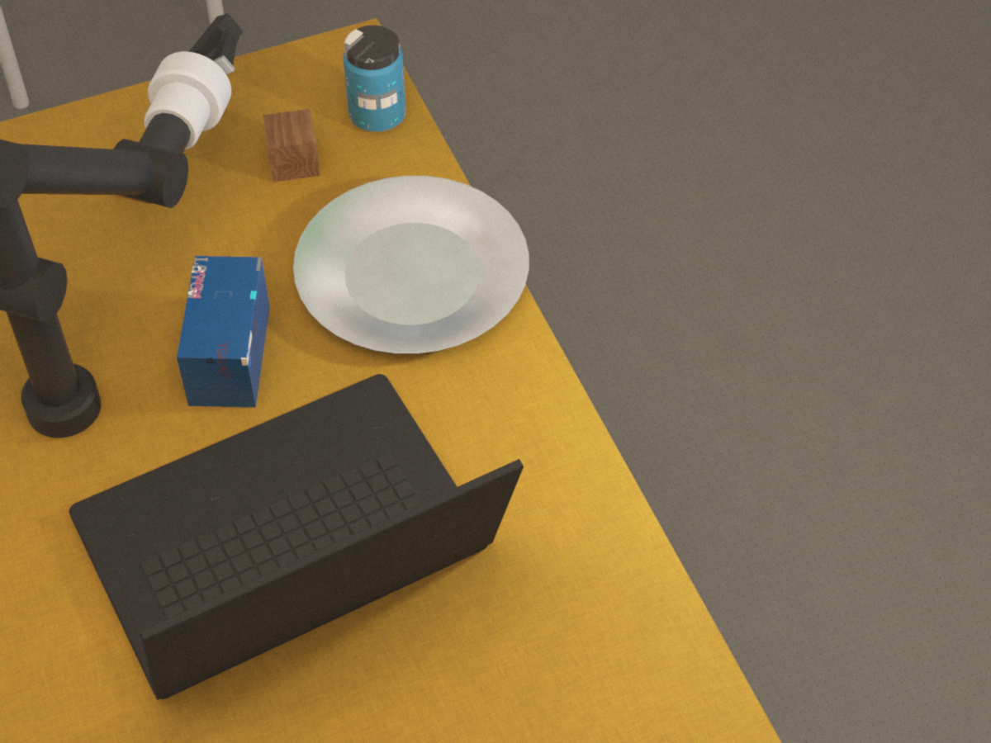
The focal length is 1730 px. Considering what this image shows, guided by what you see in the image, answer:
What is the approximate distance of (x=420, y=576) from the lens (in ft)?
5.32

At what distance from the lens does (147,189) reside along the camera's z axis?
1696 millimetres

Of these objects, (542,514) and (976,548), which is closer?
(542,514)

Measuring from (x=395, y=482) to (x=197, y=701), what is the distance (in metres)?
0.28

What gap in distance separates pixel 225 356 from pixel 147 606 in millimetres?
256

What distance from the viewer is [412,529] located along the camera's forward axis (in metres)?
1.46

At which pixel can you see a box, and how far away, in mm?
(224,332), 1707 mm

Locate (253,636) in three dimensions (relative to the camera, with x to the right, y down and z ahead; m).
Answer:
(-0.212, 0.231, 1.510)

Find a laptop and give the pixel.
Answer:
[276, 521]

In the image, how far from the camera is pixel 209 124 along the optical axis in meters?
1.81

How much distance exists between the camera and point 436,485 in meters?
1.68

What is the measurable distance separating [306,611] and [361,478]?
0.19 m

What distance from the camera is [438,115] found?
3.10 meters

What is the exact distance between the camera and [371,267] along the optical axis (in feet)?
6.10

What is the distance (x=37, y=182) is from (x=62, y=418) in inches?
11.13

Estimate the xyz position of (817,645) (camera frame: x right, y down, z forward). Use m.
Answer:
(0.456, 0.387, 2.447)

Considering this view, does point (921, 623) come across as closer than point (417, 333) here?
No

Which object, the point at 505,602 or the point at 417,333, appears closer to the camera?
the point at 505,602

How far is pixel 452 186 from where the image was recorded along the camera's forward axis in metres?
1.91
